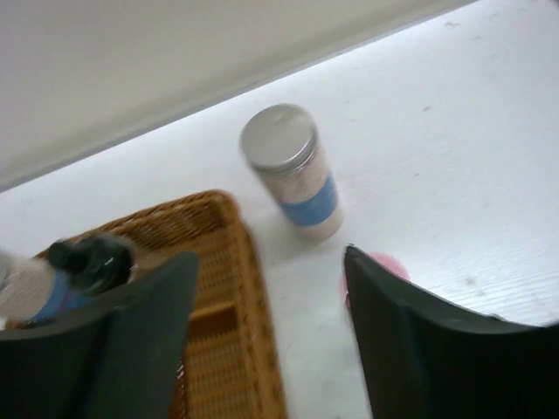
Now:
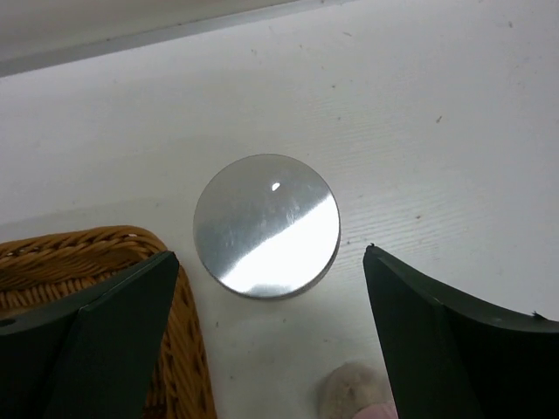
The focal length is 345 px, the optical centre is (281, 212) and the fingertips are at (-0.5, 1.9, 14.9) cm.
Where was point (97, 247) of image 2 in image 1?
[194, 206]
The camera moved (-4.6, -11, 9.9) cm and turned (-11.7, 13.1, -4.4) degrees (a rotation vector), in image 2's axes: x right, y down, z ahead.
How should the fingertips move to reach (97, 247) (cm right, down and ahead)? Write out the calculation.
In image 1: (194, 206)
Lens distortion: small
Without the rotation = (194, 206) rotated by (11.7, -13.1, 4.4) degrees = (103, 119)
Shift in y = 119 - 247 = -128 px
Pixels from centre = 119 - 212 = -93 px
Depth = (focal length × move down - pixels from centre × move ahead) / shift = (345 × (-11) - (-93) × 9.9) / (-128) = (-3795 - (-920.7)) / (-128) = -2874.3 / (-128) = 22.5 cm
Right of the camera = (x - centre x) × depth / focal length = (97 - 281) × 22.5 / 345 = -12.0 cm
Down from the camera = (y - centre y) × depth / focal length = (247 - 212) × 22.5 / 345 = 2.3 cm
Offset = (right, down, depth) - fingertips = (-12.0, 2.3, 22.5) - (-0.5, 1.9, 14.9) = (-11.5, 0.4, 7.6) cm
If I closed now, would that point be between the fingertips? no
